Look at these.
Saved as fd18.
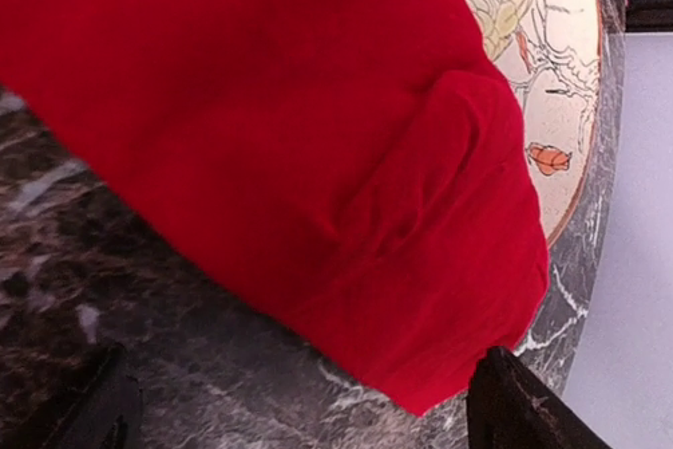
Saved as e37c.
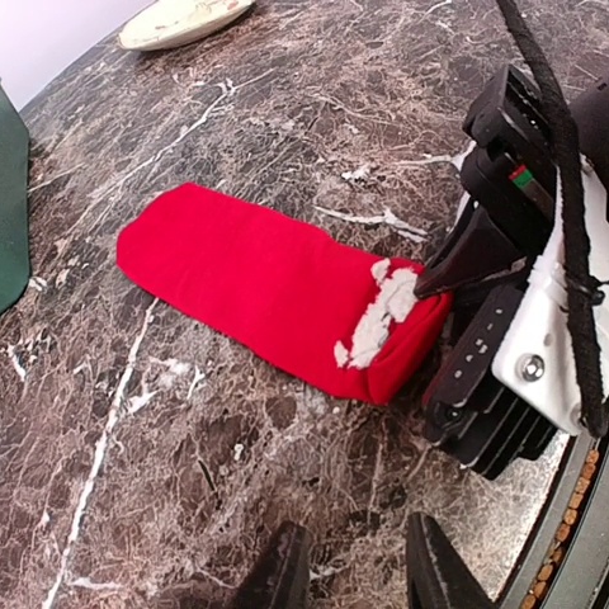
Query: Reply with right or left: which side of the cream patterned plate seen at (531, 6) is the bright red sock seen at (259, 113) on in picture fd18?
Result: Left.
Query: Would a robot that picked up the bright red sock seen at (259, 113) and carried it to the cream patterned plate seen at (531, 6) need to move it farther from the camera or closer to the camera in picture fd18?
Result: Farther.
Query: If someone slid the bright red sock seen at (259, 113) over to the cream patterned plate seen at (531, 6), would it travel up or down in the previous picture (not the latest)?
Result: Up.
